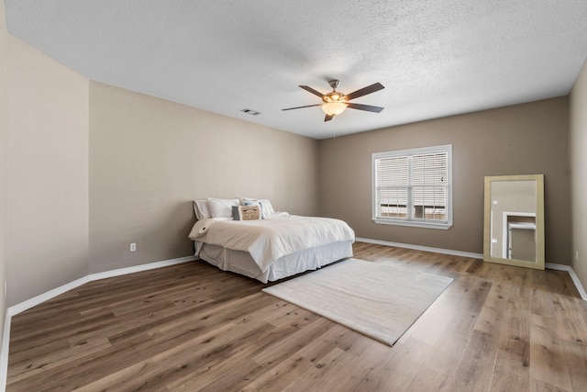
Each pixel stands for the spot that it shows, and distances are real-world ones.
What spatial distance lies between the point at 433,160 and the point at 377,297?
11.5ft

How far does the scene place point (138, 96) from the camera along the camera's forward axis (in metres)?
3.81

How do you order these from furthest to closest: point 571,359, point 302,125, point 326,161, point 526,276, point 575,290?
1. point 326,161
2. point 302,125
3. point 526,276
4. point 575,290
5. point 571,359

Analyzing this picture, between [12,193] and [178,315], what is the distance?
195 centimetres

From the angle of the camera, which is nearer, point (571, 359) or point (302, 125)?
point (571, 359)

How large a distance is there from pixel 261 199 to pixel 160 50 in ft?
10.1

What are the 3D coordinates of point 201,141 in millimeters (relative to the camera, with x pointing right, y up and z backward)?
(-1616, 949, -4543)

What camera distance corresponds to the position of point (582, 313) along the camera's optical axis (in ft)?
8.05

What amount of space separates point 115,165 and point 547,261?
21.4ft

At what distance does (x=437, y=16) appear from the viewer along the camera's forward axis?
84.0 inches

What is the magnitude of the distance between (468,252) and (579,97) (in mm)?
2721

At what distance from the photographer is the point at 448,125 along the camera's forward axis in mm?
4906

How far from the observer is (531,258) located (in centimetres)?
401

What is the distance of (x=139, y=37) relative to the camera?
246 cm

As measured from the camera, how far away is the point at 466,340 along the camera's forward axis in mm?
2020

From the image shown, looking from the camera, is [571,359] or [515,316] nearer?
[571,359]

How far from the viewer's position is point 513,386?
1.54 m

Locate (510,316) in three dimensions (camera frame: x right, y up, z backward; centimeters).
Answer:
(202, -112, -241)

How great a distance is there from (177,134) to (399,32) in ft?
11.3

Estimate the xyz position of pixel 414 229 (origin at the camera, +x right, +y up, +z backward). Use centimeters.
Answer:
(250, -68, -536)

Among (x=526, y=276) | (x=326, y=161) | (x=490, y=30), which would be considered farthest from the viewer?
(x=326, y=161)

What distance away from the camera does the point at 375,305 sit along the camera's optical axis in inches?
103

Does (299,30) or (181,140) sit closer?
(299,30)
